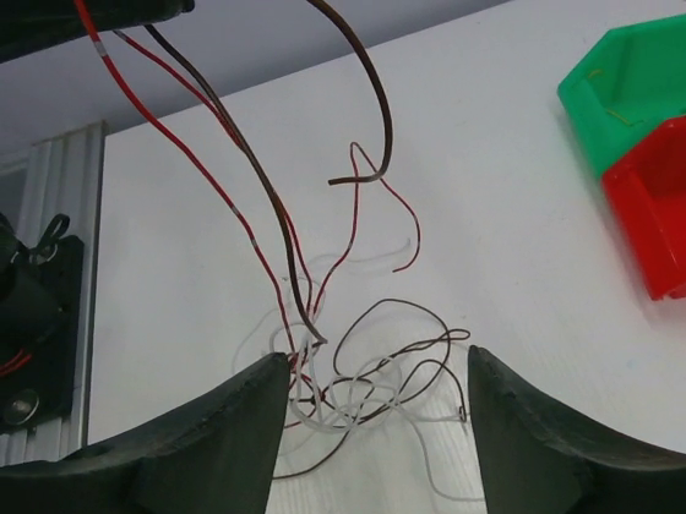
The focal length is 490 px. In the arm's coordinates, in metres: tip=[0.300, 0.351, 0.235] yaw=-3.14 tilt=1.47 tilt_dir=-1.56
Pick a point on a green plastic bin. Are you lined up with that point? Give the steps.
Green plastic bin: at (652, 72)
Where the gripper would land, going straight down: (429, 501)
Offset right in the picture ≈ 0.229 m
Offset up in the picture ≈ 0.353 m
Picture right, in the arm's axes = (cos(yaw), sin(yaw)) = (cos(-3.14), sin(-3.14)) = (-1.000, -0.002)
Picture up, in the arm's axes = (-sin(yaw), cos(yaw)) = (0.002, -1.000)
Move = offset right × picture right + offset up × picture up = 0.229 × (-1.000, -0.002) + 0.353 × (0.002, -1.000) = (-0.228, -0.353) m
Target = tip + move = (0.300, 0.351) + (-0.228, -0.353) = (0.072, -0.002) m
Length of the move = √((-0.228)² + (-0.353)²) = 0.420 m
Lined up (within 0.02 m)? 0.420 ≥ 0.02, so no
